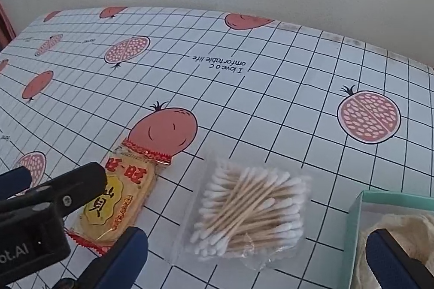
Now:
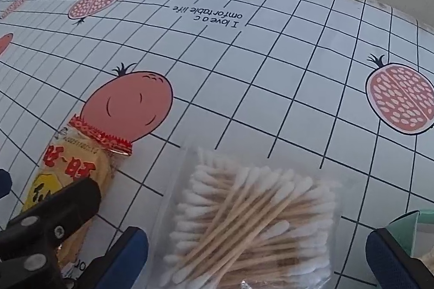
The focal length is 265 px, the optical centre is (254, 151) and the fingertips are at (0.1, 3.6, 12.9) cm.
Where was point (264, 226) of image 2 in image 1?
[259, 201]
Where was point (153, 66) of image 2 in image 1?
[181, 103]
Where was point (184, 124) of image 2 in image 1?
[206, 144]
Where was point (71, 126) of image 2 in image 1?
[124, 146]
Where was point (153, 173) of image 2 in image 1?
[185, 177]
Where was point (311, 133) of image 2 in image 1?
[294, 147]
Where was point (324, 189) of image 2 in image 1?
[298, 180]
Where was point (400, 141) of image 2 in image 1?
[363, 149]
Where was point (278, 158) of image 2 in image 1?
[271, 163]
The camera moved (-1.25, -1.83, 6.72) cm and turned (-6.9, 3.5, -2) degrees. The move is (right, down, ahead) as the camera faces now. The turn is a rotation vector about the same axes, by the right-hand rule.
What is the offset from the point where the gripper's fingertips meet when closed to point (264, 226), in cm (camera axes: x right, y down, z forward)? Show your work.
Same point in image 1: (259, 201)
Lens distortion: small
Without the rotation = (259, 201) rotated by (6.9, -3.5, 2) degrees = (242, 168)
Shift in y = 168 - 226 = -58 px
Pixels from centre = 168 - 151 = 17 px
Depth = (focal length * move down - pixels from centre * move ahead) / shift = (265 * (-1.83) - 17 * 6.72) / (-58) = (-484.95 - 114.24) / (-58) = -599.19 / (-58) = 10.3 cm
Right of the camera = (x - centre x) * depth / focal length = (264 - 254) * 10.3 / 265 = 0.4 cm
Down from the camera = (y - centre y) * depth / focal length = (226 - 151) * 10.3 / 265 = 2.9 cm
From the fingertips = (right, down, depth) - fingertips = (0.4, 2.9, 10.3) - (0.1, 3.6, 12.9) = (0.3, -0.7, -2.6) cm
Between the fingers? maybe
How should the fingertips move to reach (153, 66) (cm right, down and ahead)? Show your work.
Same point in image 1: (181, 103)
Lens distortion: too large to triangulate
Depth: about 17.4 cm
Right of the camera: about -7.3 cm
Down from the camera: about -6.2 cm
From the fingertips = (right, down, depth) - fingertips = (-7.3, -6.2, 17.4) - (0.1, 3.6, 12.9) = (-7.4, -9.8, 4.5) cm
Between the fingers? no
